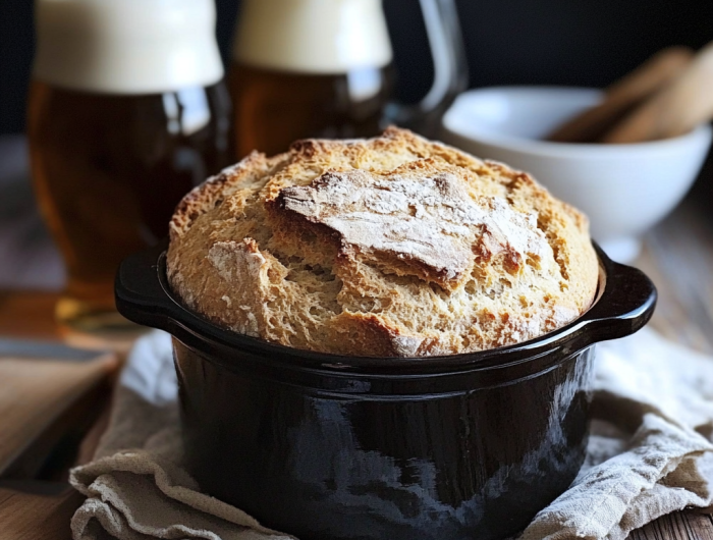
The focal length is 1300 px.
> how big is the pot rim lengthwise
8.7 inches
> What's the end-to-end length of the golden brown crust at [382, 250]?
7.2 inches
